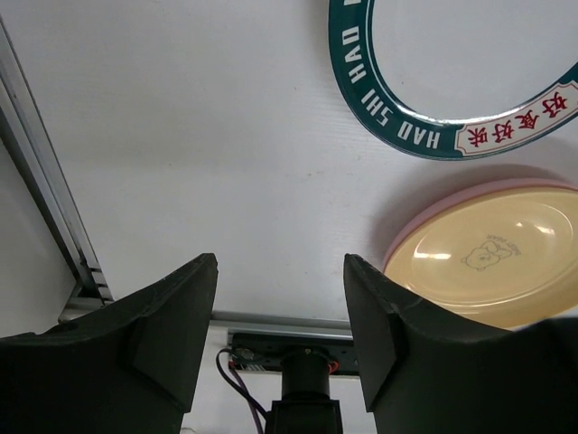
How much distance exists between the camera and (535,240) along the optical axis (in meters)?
0.311

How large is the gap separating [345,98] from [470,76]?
81mm

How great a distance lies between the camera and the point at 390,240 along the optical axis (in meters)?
0.335

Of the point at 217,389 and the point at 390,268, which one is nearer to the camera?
the point at 390,268

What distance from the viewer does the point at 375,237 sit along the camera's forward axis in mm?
332

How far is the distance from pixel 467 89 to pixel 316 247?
0.184 meters

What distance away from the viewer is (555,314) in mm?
347

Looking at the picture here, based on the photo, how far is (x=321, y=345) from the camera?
1.546ft

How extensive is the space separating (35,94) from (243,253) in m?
0.207

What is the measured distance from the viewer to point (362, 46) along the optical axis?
0.661 feet

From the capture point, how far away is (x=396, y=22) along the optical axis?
0.653 feet

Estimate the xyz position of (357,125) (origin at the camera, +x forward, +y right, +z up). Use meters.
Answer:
(0.252, 0.047, 0.069)

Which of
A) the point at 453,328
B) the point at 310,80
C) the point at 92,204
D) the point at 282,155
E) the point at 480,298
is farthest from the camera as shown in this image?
the point at 480,298

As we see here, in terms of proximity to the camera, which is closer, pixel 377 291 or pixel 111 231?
pixel 377 291

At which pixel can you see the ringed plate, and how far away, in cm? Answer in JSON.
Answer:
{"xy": [398, 118], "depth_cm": 23.1}

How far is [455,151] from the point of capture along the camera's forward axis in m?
0.241

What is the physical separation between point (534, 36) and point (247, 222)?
24.1 cm

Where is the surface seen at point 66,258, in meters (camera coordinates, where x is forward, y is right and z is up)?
(0.437, -0.281, -0.045)
